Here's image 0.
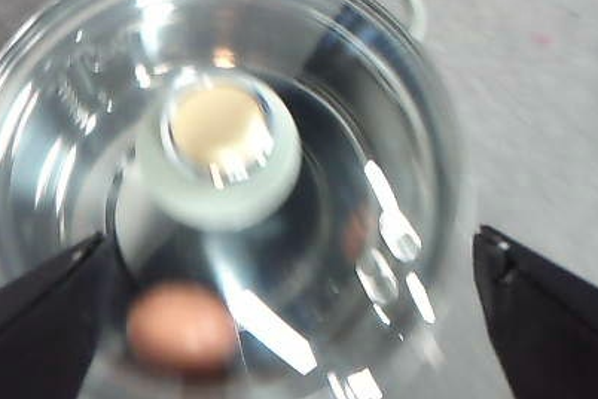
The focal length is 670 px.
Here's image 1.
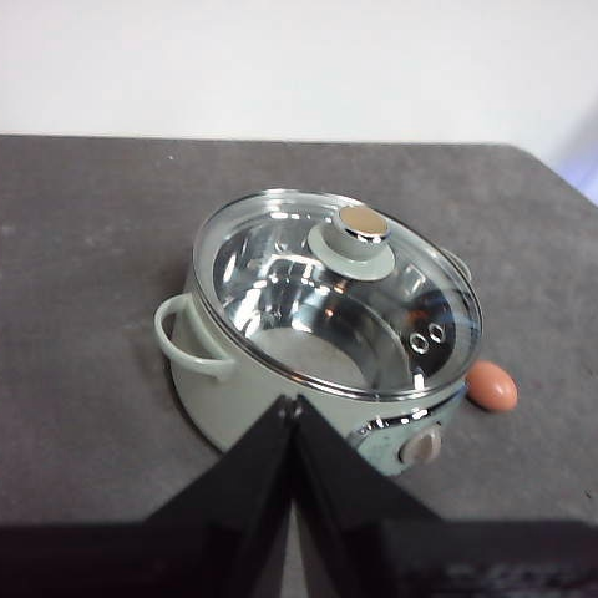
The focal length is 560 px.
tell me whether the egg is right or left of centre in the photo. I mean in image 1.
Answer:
Right
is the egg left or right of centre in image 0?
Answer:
Left
